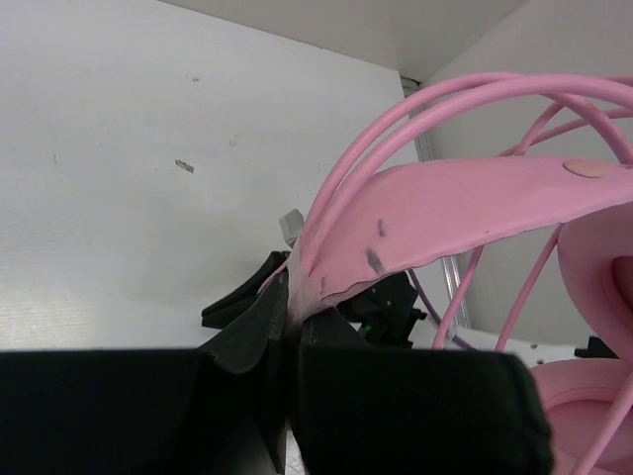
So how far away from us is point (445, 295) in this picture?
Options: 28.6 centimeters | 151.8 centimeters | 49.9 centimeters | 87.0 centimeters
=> 87.0 centimeters
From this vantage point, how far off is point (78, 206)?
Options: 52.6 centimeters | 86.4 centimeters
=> 52.6 centimeters
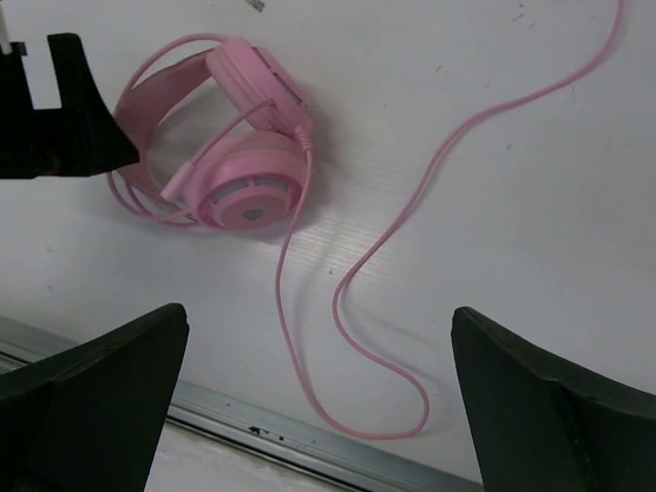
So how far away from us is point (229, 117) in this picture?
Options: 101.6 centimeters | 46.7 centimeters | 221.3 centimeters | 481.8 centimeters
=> 46.7 centimeters
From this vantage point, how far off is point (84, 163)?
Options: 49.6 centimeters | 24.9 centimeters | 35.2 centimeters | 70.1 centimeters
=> 35.2 centimeters
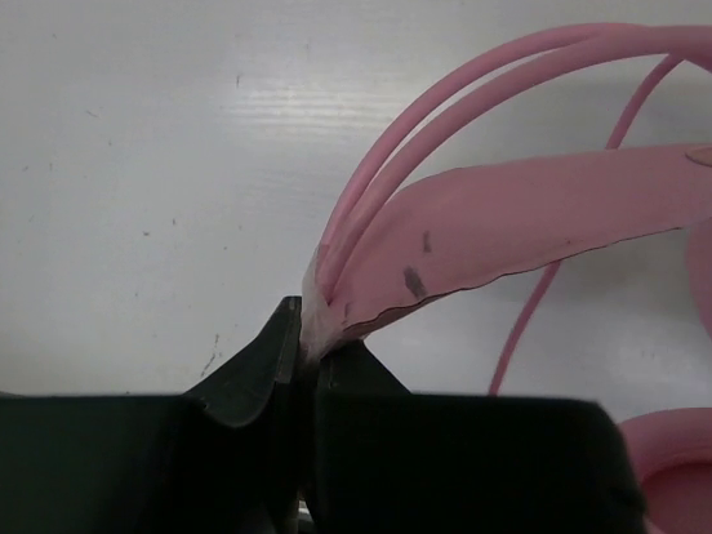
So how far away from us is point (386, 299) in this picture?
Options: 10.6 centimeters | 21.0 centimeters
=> 10.6 centimeters
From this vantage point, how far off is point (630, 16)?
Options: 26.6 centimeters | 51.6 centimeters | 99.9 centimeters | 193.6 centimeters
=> 26.6 centimeters
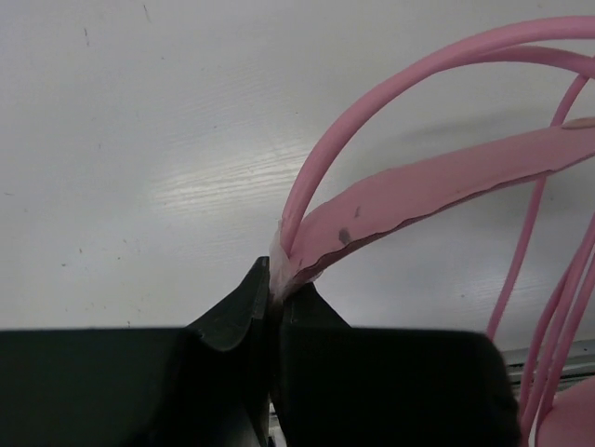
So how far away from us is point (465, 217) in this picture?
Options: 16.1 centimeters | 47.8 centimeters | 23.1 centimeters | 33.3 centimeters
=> 33.3 centimeters
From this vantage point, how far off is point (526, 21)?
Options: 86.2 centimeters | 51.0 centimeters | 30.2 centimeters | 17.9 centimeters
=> 30.2 centimeters
